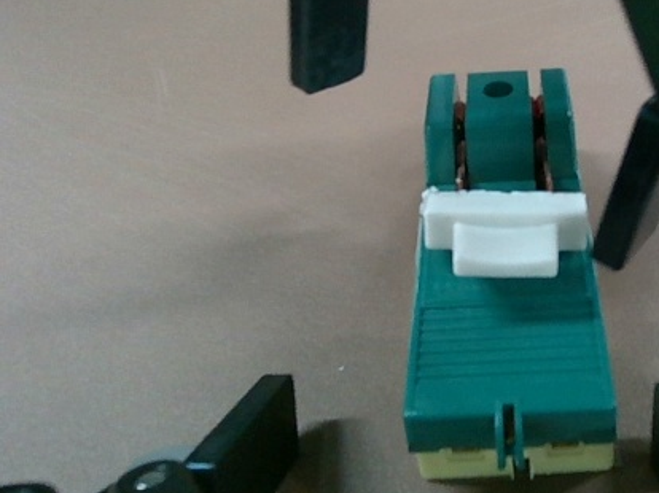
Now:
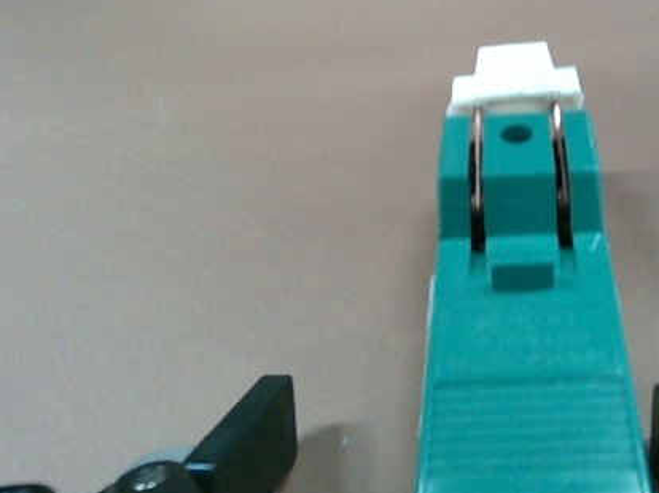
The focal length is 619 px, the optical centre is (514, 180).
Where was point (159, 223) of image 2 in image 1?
[165, 184]
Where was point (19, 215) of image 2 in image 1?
[32, 179]
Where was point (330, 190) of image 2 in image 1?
[325, 153]
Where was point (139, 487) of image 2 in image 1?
on the gripper
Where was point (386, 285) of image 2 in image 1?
[379, 236]
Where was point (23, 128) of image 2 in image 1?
[30, 100]
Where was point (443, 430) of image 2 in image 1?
[429, 344]
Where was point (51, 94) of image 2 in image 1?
[56, 69]
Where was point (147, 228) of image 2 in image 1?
[153, 189]
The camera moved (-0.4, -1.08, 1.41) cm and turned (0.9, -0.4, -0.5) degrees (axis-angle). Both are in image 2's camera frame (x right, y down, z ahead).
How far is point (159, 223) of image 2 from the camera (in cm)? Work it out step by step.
Match in image 1: (165, 184)
Lens distortion: small
With the camera's turn undone = (165, 184) rotated by (-0.9, 0.4, 0.5) degrees = (171, 191)
Disparity in y = 191 − 223 = -32 px
Pixels from centre = 191 − 180 = 11 px
Depth = (focal length × move down − pixels from centre × move ahead) ÷ disparity = (619 × (-1.08) − 11 × 1.41) ÷ (-32) = (-668.52 − 15.51) ÷ (-32) = -684.03 ÷ (-32) = 21.4 cm
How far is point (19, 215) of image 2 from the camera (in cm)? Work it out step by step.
Match in image 1: (32, 179)
Lens distortion: small
With the camera's turn undone = (32, 179) rotated by (-0.9, 0.4, 0.5) degrees = (39, 185)
Disparity in y = 185 − 215 = -30 px
Pixels from centre = 185 − 180 = 5 px
Depth = (focal length × move down − pixels from centre × move ahead) ÷ disparity = (619 × (-1.08) − 5 × 1.41) ÷ (-30) = (-668.52 − 7.05) ÷ (-30) = -675.57 ÷ (-30) = 22.5 cm
